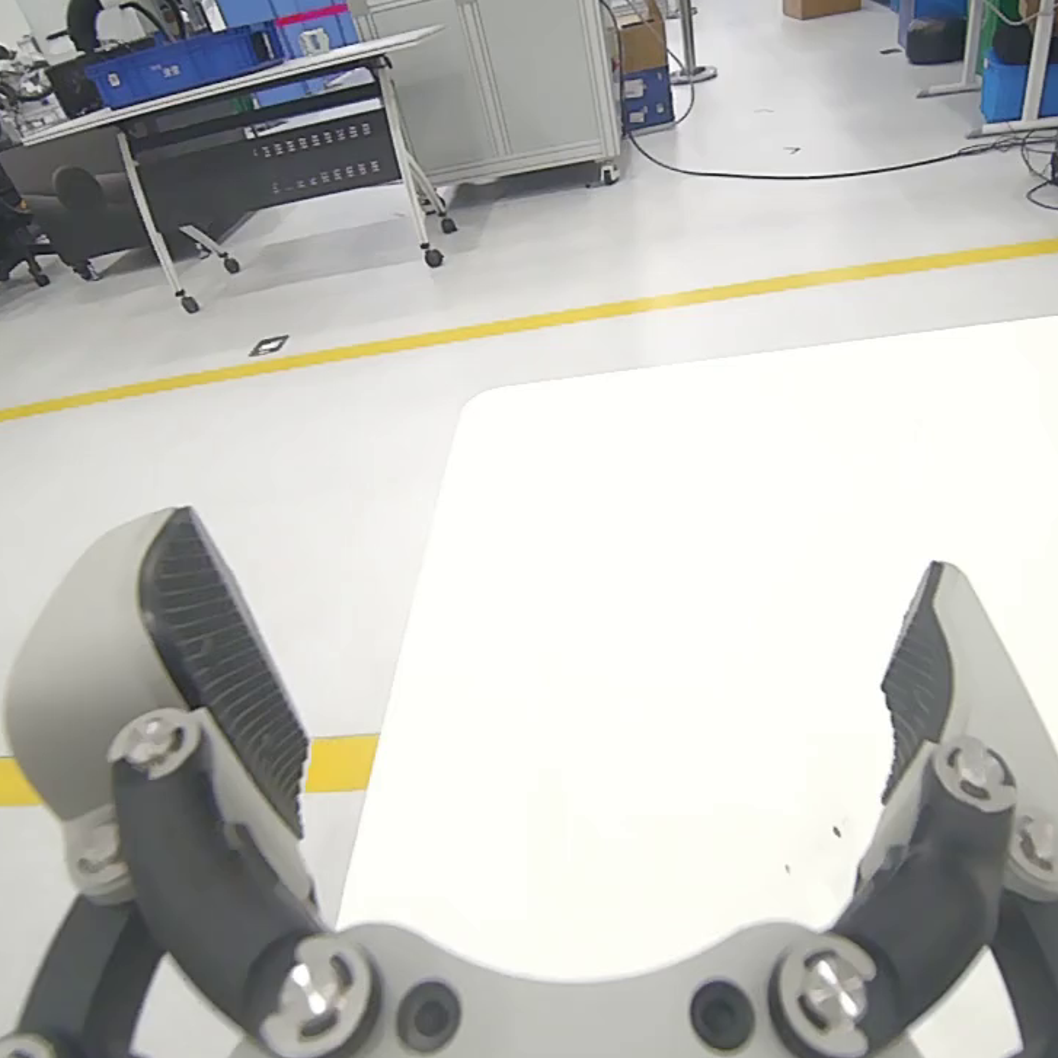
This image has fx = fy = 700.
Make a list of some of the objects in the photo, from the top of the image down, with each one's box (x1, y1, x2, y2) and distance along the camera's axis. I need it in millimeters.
1. blue plastic bin: [84, 23, 285, 108]; 2224 mm
2. white desk: [20, 26, 453, 313]; 2381 mm
3. blue plastic bin: [621, 67, 674, 131]; 3416 mm

